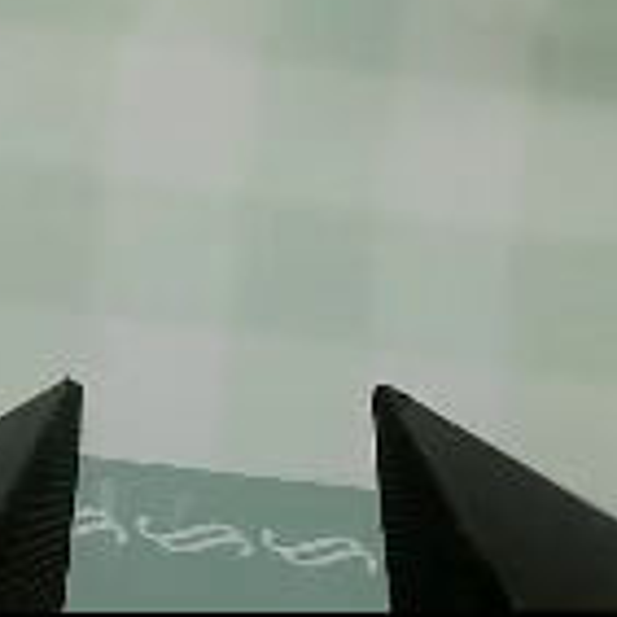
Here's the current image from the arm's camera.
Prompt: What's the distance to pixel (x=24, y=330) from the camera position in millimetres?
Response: 287 mm

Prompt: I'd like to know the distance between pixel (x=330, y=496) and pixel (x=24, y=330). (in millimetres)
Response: 97 mm

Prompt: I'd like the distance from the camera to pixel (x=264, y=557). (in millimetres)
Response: 296 mm

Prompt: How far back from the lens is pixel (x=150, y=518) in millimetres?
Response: 292 mm

